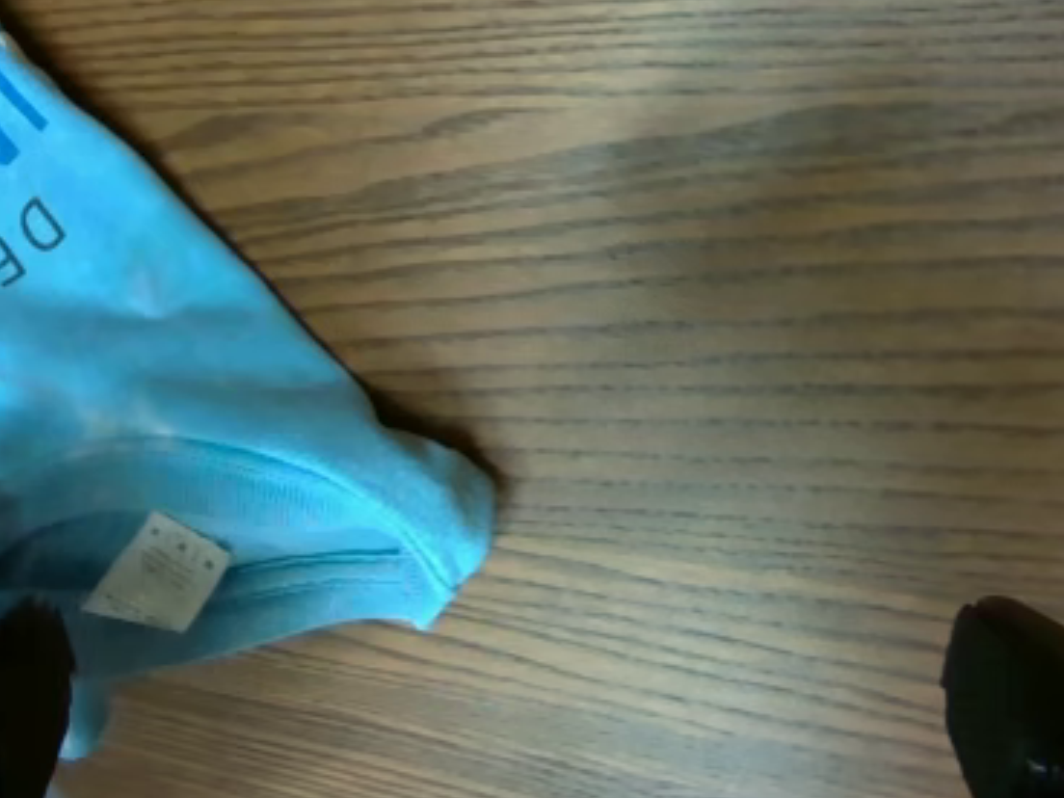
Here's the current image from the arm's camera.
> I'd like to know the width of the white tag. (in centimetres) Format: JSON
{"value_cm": 2.7}
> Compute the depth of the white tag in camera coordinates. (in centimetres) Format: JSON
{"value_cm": 27.4}
